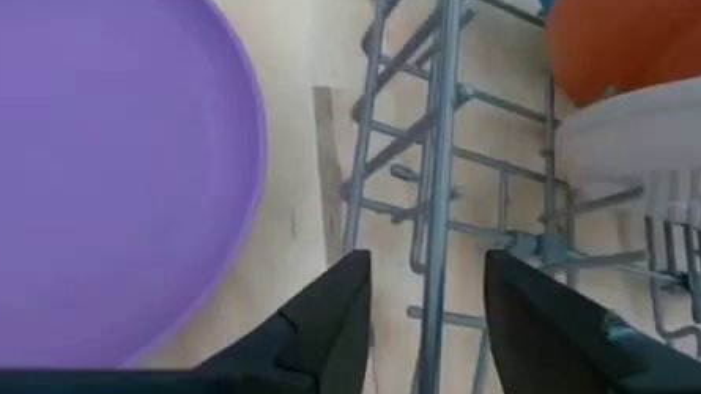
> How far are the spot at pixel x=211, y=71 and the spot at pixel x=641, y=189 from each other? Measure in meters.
0.189 meters
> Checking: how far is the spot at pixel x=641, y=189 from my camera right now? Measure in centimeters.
17.8 centimeters
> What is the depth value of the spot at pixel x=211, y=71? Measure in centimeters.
23.8 centimeters
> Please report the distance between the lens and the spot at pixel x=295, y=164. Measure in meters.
0.237 meters
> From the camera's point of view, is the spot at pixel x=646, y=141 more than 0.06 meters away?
Yes
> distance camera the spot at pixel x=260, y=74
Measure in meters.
0.245 meters
